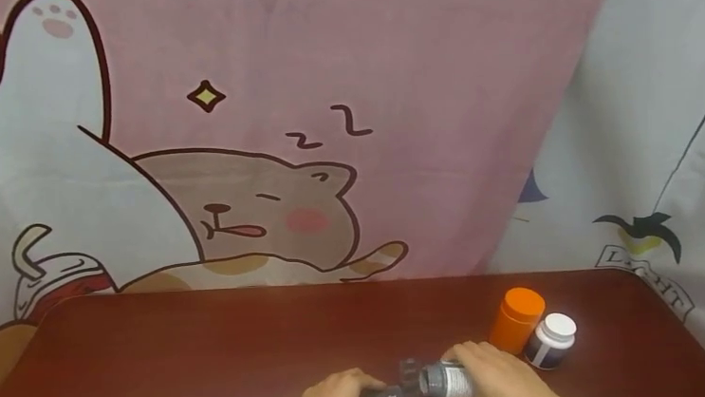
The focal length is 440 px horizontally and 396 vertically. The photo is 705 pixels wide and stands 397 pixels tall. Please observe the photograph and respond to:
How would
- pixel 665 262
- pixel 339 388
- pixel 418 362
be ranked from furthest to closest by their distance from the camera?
pixel 665 262 > pixel 418 362 > pixel 339 388

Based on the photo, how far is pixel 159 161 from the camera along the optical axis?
0.563 metres

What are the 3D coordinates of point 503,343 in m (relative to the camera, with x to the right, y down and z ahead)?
(0.213, 0.226, 0.603)

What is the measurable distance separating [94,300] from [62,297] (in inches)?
2.29

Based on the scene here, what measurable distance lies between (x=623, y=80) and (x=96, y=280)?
83.7 cm

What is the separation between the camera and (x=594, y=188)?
2.190ft

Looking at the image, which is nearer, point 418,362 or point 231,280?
point 418,362

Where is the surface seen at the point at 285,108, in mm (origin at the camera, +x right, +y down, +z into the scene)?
(-79, -115, 527)

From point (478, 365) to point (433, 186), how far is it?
0.271m

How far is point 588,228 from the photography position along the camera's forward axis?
0.727 meters

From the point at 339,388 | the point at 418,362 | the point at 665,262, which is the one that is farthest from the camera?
the point at 665,262

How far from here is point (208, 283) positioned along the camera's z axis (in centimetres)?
73.1

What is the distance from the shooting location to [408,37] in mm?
476

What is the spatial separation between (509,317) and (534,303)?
39mm

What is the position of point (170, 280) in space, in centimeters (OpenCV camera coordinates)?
(-30.5, 15.2, 72.2)

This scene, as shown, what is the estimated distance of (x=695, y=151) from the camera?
60.7 cm

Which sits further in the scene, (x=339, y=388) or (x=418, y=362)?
(x=418, y=362)

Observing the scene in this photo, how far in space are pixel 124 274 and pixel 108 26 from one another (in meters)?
0.436

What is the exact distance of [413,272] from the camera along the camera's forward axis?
76.8 cm

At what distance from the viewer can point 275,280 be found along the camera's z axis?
2.428ft

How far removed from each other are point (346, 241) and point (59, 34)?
442 millimetres

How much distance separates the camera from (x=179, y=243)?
2.158 ft
